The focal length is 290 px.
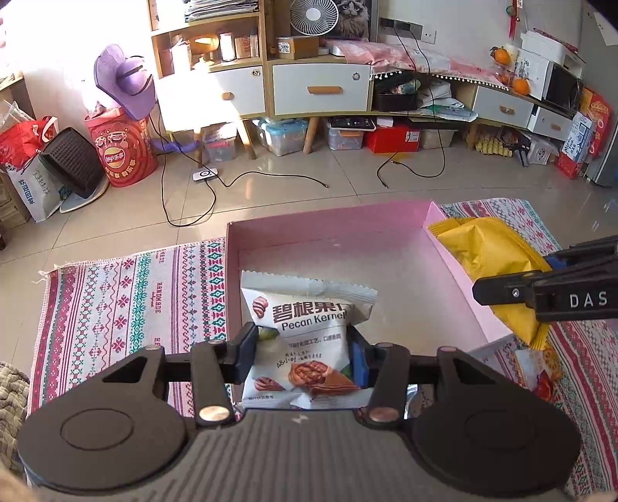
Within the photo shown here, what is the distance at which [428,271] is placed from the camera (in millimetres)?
311

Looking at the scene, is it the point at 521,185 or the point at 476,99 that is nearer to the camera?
the point at 476,99

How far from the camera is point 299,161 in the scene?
109.9 cm

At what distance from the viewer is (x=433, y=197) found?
955 millimetres

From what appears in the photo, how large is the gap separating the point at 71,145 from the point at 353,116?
48.68 inches

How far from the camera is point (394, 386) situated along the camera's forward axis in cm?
7.2

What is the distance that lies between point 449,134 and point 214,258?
4.358 feet

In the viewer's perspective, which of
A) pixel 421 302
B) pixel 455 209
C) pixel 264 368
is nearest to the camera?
pixel 264 368

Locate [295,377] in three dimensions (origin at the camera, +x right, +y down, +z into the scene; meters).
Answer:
(-0.002, 0.050, 0.121)

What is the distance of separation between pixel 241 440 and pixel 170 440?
1.5cm

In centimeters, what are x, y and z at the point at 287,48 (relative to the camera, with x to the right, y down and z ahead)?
(-4.6, -73.1, 77.5)

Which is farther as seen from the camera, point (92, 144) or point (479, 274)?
point (92, 144)

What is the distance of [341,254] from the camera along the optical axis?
329 millimetres

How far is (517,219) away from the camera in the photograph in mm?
385

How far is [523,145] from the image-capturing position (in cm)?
117.9

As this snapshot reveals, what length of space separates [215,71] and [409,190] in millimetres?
808

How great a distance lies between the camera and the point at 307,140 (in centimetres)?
109.8

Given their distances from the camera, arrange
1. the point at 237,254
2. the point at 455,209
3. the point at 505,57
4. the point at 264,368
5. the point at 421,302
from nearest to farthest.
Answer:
the point at 264,368, the point at 421,302, the point at 237,254, the point at 455,209, the point at 505,57

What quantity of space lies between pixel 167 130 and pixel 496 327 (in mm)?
1110

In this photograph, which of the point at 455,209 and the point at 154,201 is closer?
the point at 455,209

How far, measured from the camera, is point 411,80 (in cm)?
88.7

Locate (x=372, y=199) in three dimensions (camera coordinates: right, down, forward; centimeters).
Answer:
(24.0, -21.7, 93.2)

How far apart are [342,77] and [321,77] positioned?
0.077m
